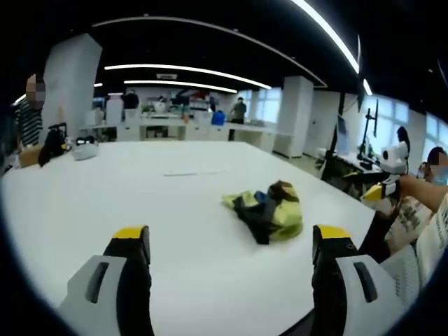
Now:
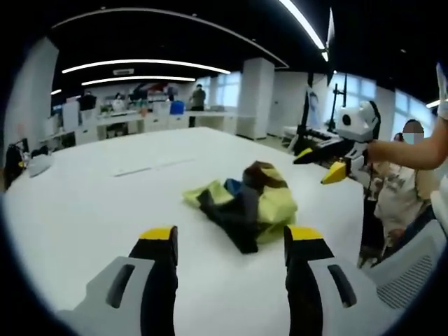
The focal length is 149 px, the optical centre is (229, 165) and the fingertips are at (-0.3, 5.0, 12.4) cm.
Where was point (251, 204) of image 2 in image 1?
[269, 210]
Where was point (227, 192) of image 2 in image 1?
[255, 200]
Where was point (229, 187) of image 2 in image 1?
[257, 197]
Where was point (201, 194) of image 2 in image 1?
[236, 199]
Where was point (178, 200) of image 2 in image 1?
[217, 201]
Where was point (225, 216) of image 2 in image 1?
[250, 216]
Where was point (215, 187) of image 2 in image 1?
[247, 196]
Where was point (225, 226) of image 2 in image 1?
[250, 224]
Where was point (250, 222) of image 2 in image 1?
[266, 223]
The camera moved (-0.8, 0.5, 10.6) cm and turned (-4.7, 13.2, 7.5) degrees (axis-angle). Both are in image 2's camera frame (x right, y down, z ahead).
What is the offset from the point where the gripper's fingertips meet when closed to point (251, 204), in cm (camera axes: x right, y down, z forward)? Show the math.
Same point in image 1: (269, 210)
Lens distortion: too large to triangulate
Estimated depth: about 22.3 cm
Right of the camera: about 3.4 cm
Down from the camera: about 6.0 cm
From the fingertips = (right, down, depth) - fingertips = (3.4, 6.0, 22.3) - (-0.3, 5.0, 12.4) = (3.7, 1.0, 9.9) cm
Would closing now pinch that exact spot? no
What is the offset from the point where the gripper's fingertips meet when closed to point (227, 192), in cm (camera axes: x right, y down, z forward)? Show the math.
Same point in image 1: (255, 200)
Lens distortion: small
Corrected for the turn = (255, 200) rotated by (4.7, -13.2, -7.5) degrees = (224, 185)
Parallax in y = 185 - 192 = -7 px, too small to triangulate
Estimated depth: about 29.4 cm
Right of the camera = (x - centre x) * depth / focal length = (227 - 229) * 29.4 / 149 = -0.4 cm
Down from the camera = (y - centre y) * depth / focal length = (192 - 165) * 29.4 / 149 = 5.3 cm
From the fingertips = (right, down, depth) - fingertips = (-0.4, 5.3, 29.4) - (-0.3, 5.0, 12.4) = (-0.1, 0.3, 17.0) cm
Would closing now pinch that exact spot? no
